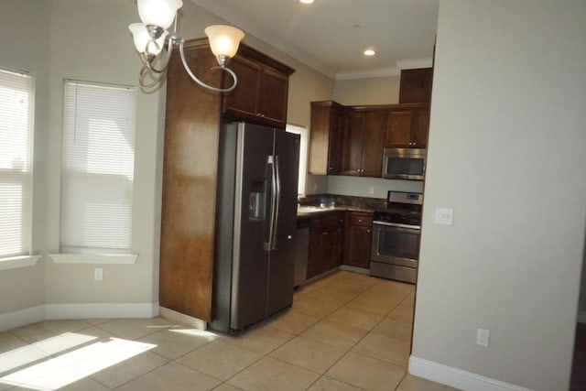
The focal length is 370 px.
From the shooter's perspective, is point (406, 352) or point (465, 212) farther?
point (406, 352)

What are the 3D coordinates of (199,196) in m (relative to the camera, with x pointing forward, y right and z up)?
(3.20, -0.82, -0.01)

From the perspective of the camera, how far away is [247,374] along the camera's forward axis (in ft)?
8.52

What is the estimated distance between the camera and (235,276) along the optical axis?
312 centimetres

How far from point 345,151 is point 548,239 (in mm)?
3731

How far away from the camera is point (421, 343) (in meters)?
2.70

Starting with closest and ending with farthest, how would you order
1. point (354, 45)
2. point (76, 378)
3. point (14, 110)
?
1. point (76, 378)
2. point (14, 110)
3. point (354, 45)

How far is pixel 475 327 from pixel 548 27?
1994mm

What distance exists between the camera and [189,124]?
3227 mm

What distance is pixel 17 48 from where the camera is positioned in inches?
115

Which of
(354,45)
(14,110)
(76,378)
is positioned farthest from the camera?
(354,45)

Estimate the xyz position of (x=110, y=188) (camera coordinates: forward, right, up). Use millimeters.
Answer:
(3379, -1685, 68)

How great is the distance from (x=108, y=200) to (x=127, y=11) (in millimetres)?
1695

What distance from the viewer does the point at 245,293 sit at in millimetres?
3193

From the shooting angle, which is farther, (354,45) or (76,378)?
(354,45)

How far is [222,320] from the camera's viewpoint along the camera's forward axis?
3.19 metres

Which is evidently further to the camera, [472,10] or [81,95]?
[81,95]

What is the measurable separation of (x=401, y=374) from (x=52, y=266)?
3.07 m

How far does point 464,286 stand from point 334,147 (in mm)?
3461

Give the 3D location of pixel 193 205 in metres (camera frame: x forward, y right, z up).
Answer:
(3.24, -0.88, -0.09)

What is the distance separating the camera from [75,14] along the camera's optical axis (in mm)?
3154

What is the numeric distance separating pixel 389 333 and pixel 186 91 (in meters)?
2.89

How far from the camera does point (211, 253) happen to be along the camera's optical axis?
3145 millimetres
